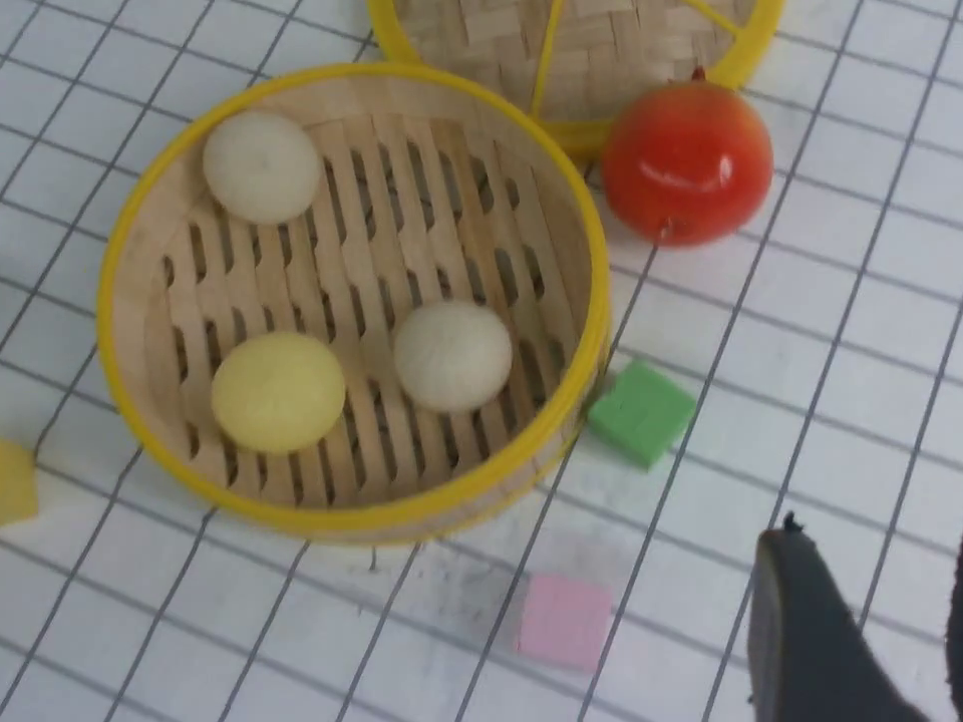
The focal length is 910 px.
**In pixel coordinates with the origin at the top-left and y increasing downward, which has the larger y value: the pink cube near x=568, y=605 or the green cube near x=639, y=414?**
the pink cube

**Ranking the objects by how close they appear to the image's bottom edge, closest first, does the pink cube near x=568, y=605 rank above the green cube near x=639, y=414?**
yes

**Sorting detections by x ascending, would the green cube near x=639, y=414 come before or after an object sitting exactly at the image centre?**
after

